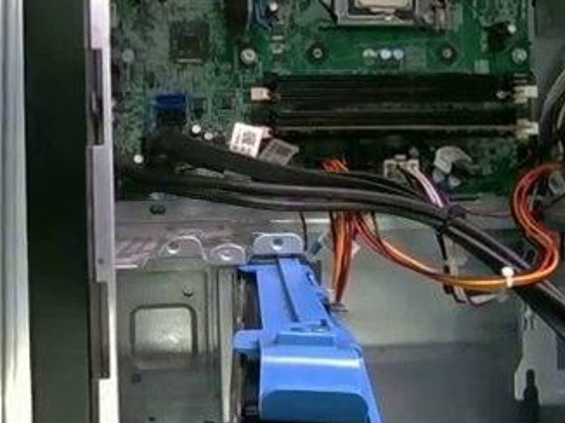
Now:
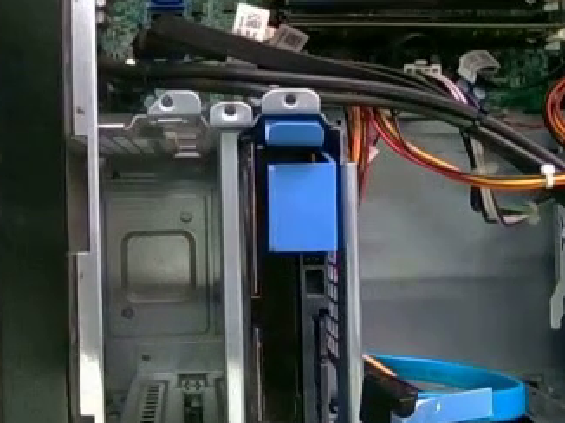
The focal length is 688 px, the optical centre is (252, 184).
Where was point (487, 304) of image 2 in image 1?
[462, 367]
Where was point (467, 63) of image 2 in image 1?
[442, 155]
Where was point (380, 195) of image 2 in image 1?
[362, 270]
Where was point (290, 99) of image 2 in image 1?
[277, 242]
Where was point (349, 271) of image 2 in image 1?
hidden
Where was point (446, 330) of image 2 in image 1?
[424, 391]
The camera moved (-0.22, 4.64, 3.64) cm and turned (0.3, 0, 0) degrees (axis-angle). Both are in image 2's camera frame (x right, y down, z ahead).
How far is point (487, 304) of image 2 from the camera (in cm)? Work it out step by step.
Same point in image 1: (462, 367)
Lens distortion: small
Corrected for the turn = (462, 367) rotated by (-0.3, 0, 0) degrees = (462, 371)
Parallax in y = 371 - 304 = 67 px
Pixels from centre = 371 - 184 = 187 px
Depth = (focal length * move down - pixels from centre * move ahead) / parallax = (688 * 4.64 - 187 * 3.64) / 67 = (3192.32 - 680.68) / 67 = 2511.64 / 67 = 37.5 cm
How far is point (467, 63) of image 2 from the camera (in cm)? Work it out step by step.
Same point in image 1: (442, 155)
Lens distortion: small
Corrected for the turn = (442, 155) rotated by (-0.3, 0, 0) degrees = (442, 159)
Parallax in y = 159 - 63 = 96 px
Pixels from centre = 159 - 184 = -25 px
Depth = (focal length * move down - pixels from centre * move ahead) / parallax = (688 * 4.64 - (-25) * 3.64) / 96 = (3192.32 - (-91)) / 96 = 3283.32 / 96 = 34.2 cm
